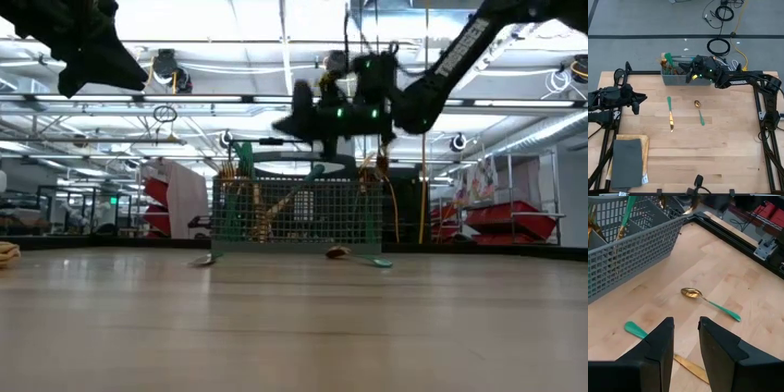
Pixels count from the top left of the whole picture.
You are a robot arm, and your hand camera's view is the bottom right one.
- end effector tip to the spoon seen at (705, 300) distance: 35.2cm
